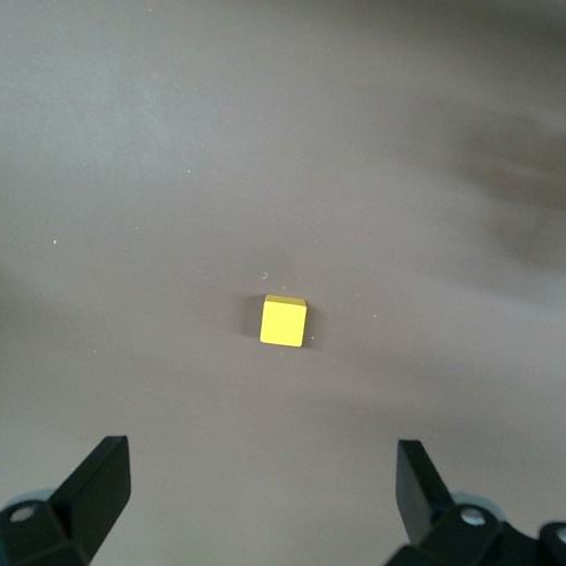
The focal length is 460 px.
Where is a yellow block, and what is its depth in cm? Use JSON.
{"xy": [283, 324], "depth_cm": 53.6}
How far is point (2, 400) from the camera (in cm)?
60.3
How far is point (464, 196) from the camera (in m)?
0.562
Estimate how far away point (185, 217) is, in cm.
56.8
